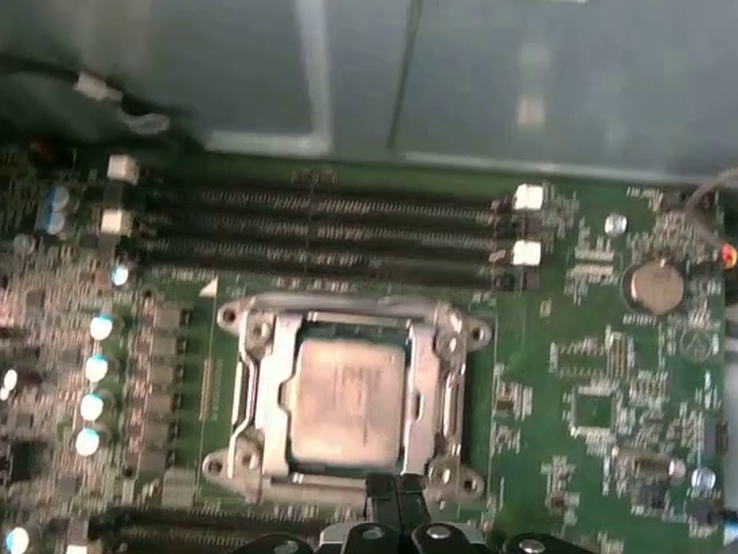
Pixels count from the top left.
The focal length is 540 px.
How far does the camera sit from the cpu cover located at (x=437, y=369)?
0.194 m.
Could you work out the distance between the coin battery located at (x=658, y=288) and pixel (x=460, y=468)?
0.100 m.
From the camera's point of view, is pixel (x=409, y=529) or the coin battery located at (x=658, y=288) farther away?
The coin battery located at (x=658, y=288).
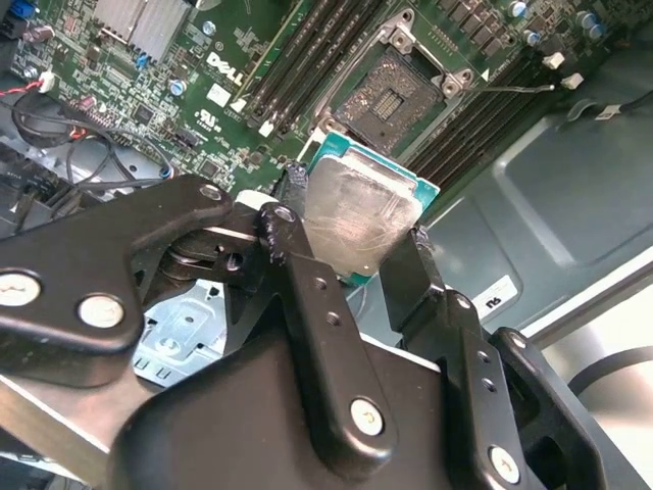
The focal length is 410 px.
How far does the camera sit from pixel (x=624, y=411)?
0.299 m.
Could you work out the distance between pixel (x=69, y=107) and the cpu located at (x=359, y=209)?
0.253 m.
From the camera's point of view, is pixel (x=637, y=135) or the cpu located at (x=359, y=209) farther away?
Pixel (x=637, y=135).
